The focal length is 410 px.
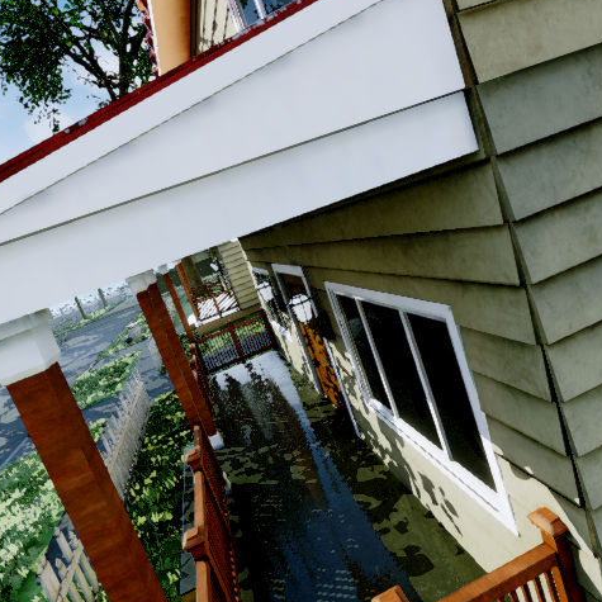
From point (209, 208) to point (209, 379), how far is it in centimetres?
831

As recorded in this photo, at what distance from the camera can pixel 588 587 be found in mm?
1989

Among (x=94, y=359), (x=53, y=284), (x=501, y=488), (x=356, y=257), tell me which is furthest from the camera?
(x=94, y=359)

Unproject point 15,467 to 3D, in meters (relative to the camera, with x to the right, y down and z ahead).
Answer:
(-6.77, 3.92, 9.26)

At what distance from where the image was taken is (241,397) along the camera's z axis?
24.8 feet

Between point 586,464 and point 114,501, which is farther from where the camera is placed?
point 586,464

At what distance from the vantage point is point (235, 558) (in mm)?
3685

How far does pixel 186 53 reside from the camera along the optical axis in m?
6.05

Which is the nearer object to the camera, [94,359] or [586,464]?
[586,464]

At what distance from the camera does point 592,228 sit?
1.65m

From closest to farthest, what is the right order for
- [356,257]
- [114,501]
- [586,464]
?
[114,501] < [586,464] < [356,257]

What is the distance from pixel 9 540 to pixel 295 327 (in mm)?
5646

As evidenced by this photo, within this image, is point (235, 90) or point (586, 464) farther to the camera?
point (586, 464)

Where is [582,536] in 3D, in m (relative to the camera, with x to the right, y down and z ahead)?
(1.21, 1.01, 1.89)

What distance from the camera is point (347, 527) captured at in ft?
12.5

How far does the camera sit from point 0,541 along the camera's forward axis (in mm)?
6464

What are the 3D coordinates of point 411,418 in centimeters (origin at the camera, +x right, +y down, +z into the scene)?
(89, 95, 343)

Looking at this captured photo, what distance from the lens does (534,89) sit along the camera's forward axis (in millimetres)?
1520

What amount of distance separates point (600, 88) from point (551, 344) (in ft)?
3.22

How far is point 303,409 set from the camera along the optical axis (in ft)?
20.6

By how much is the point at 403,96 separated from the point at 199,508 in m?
3.11

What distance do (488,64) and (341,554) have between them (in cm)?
365

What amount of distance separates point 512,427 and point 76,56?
35.4m
